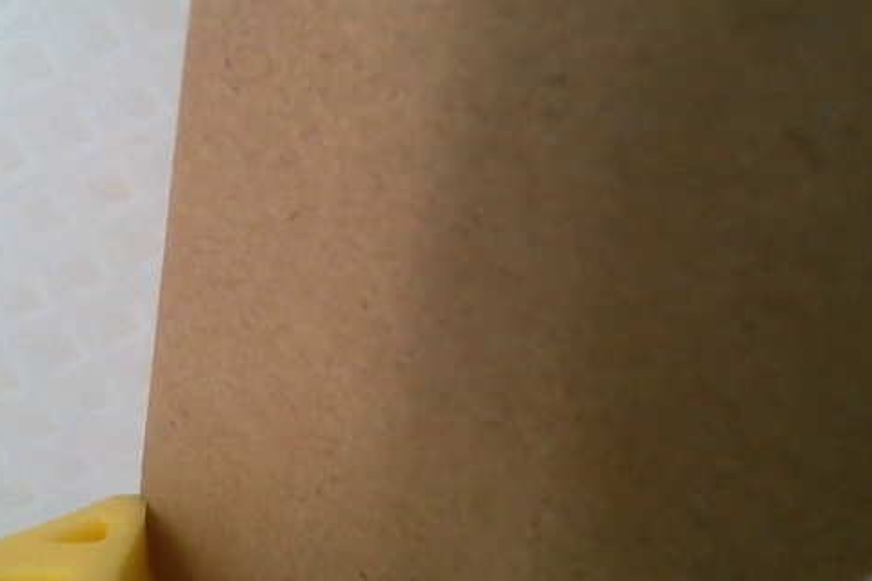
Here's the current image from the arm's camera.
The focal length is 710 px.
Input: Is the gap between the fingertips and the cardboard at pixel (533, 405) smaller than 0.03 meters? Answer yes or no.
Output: no
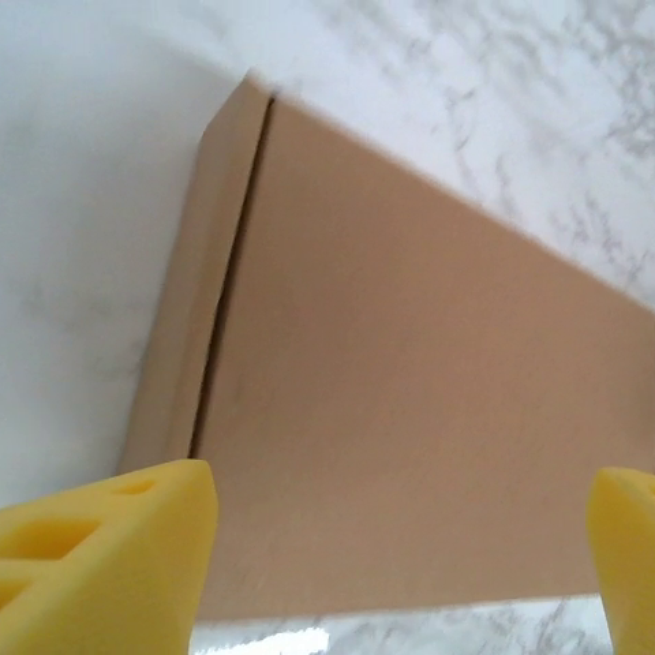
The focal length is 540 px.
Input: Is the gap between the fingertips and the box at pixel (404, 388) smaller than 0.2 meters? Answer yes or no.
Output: yes
